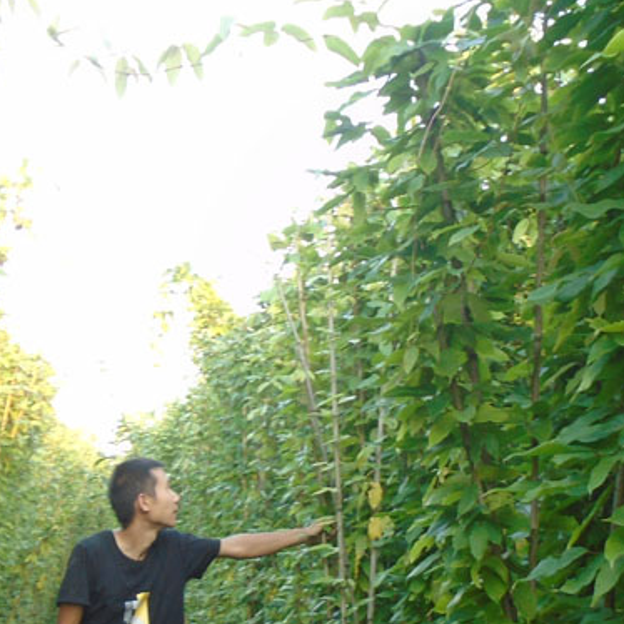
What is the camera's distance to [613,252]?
187 centimetres

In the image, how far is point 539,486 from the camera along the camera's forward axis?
188cm

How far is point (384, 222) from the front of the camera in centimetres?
287

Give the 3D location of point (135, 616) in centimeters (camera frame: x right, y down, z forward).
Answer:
(-67, 116, 423)

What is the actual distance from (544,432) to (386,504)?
5.39ft

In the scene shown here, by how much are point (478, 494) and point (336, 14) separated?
3.66 ft

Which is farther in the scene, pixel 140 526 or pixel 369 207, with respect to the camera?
pixel 140 526

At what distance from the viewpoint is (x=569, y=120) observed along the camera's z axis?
6.41ft

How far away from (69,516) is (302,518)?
10348 millimetres

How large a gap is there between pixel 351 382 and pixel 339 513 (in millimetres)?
440

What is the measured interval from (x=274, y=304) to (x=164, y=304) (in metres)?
5.27

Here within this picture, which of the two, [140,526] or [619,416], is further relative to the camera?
[140,526]

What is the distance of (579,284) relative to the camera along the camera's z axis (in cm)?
186

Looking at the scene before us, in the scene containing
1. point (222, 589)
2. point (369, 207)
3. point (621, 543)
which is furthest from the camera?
point (222, 589)

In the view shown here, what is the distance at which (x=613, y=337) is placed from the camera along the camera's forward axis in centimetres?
174

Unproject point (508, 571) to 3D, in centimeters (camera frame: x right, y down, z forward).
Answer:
(40, 53, 218)

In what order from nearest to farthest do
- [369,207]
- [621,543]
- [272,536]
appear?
[621,543] → [369,207] → [272,536]

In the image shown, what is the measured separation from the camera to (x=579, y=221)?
198 cm

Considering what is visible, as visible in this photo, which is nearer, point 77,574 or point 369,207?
point 369,207

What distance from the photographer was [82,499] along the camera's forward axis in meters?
16.1

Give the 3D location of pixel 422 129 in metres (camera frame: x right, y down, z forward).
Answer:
(0.24, -0.40, 2.46)

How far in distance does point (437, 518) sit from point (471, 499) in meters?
0.22

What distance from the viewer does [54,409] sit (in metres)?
12.3
